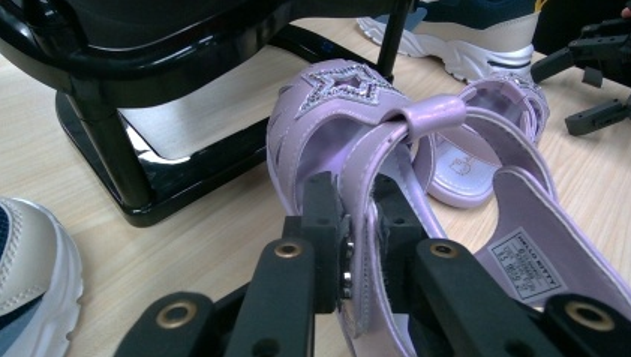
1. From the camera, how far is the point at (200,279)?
181mm
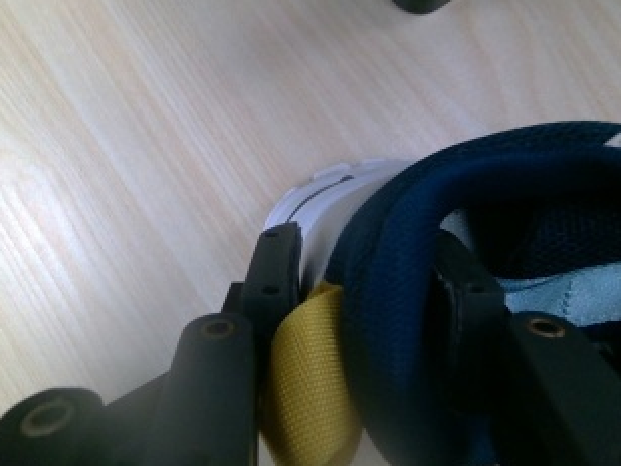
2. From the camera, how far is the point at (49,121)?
176mm
